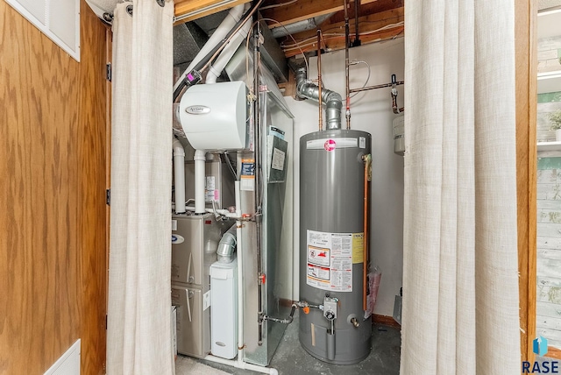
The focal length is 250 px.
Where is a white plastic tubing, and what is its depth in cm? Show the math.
Position in the image: (215, 38)
Edge pixels: (173, 90), (244, 4)
Apparent span = sqrt((244 - 173)**2 + (90 - 4)**2) = 112 px
Actual span ~ 63.0 cm
Depth = focal length * actual span / apparent span = 250 * 63.0 / 112 = 140.6 cm
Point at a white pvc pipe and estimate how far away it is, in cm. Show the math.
Position in the image: (239, 276)
Edge pixels: (237, 181), (241, 362)
Apparent span = sqrt((241 - 237)**2 + (362 - 181)**2) = 181 px
Actual span ~ 112.6 cm
Depth = focal length * actual span / apparent span = 250 * 112.6 / 181 = 155.5 cm
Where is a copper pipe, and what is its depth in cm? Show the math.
Position in the image: (365, 233)
Edge pixels: (364, 308), (369, 154)
Apparent span = sqrt((369 - 364)**2 + (308 - 154)**2) = 154 px
Actual span ~ 97.9 cm
Depth = focal length * actual span / apparent span = 250 * 97.9 / 154 = 158.9 cm
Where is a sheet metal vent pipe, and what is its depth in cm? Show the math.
Position in the image: (326, 99)
Edge pixels: (296, 71), (340, 128)
Apparent span = sqrt((340 - 296)**2 + (128 - 71)**2) = 72 px
Actual span ~ 53.1 cm
Depth = focal length * actual span / apparent span = 250 * 53.1 / 72 = 184.4 cm
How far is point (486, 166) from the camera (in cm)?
87.8
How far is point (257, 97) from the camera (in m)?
1.543
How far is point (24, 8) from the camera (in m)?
0.910
